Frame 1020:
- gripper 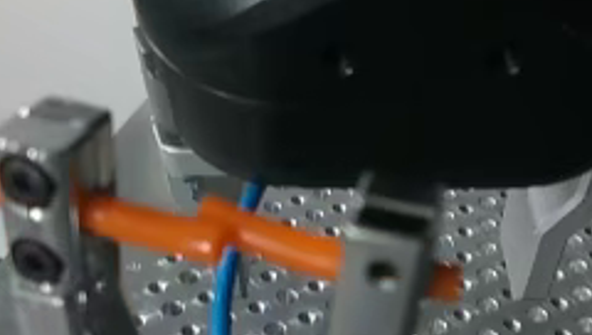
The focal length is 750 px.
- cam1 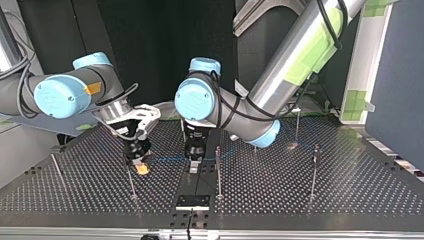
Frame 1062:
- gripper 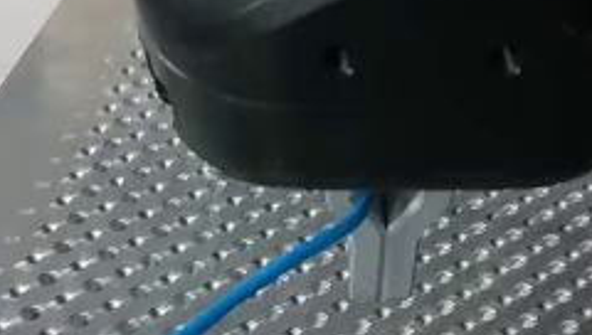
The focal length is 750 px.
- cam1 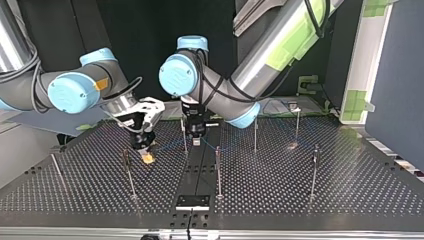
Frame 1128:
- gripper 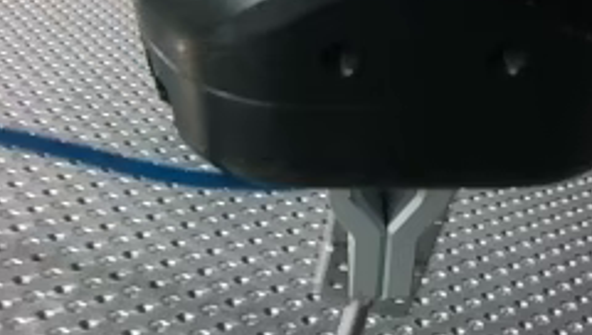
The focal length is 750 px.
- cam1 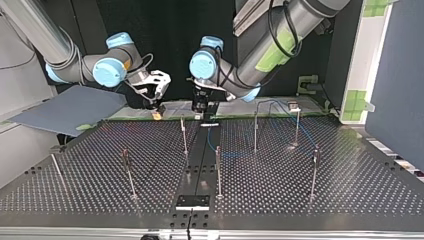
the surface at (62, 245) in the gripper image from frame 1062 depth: 35cm
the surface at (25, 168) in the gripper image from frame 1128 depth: 46cm
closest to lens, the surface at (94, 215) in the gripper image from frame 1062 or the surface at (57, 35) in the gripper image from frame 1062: the surface at (94, 215) in the gripper image from frame 1062
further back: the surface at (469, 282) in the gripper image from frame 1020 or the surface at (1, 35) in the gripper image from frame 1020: the surface at (1, 35) in the gripper image from frame 1020
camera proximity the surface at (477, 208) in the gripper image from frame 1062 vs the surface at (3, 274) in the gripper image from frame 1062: the surface at (3, 274) in the gripper image from frame 1062
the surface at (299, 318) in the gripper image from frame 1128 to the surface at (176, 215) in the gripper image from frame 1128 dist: 11cm
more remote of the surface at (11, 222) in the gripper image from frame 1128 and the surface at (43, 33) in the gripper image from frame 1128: the surface at (43, 33) in the gripper image from frame 1128
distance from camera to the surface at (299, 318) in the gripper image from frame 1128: 38cm
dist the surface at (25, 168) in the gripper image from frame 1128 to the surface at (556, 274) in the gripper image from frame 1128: 33cm
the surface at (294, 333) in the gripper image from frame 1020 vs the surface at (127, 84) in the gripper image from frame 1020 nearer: the surface at (294, 333) in the gripper image from frame 1020
